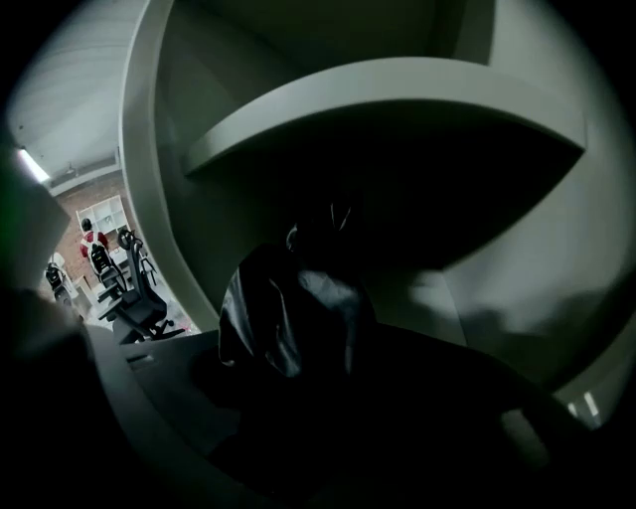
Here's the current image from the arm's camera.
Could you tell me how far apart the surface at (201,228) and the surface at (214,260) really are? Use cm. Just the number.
3.3
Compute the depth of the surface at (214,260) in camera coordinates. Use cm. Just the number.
12.5
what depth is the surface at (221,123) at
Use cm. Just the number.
6.2
